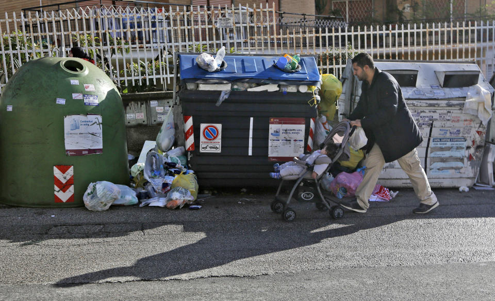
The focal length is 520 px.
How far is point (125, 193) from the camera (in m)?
5.832
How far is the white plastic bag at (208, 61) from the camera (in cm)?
609.8
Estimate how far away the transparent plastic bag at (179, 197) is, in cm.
579.3
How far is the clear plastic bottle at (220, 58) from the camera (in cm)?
625.0
